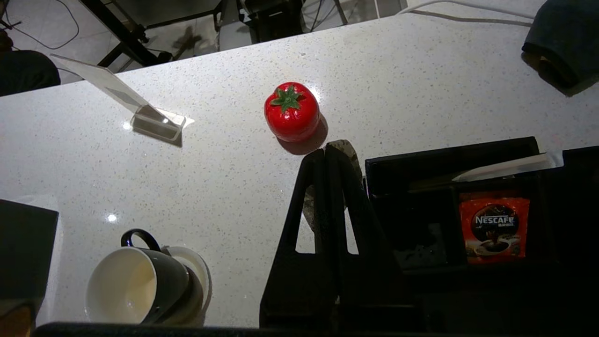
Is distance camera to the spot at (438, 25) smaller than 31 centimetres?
no
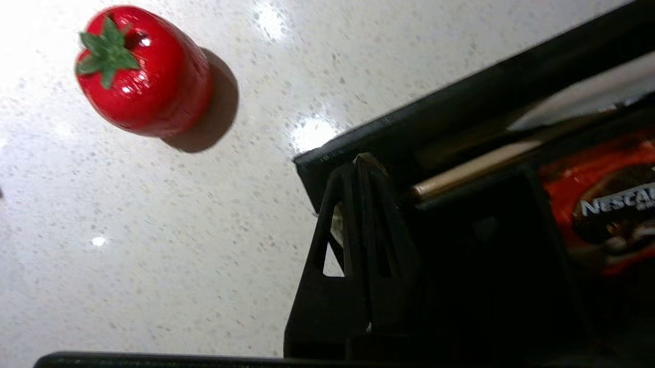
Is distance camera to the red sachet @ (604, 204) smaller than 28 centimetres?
yes
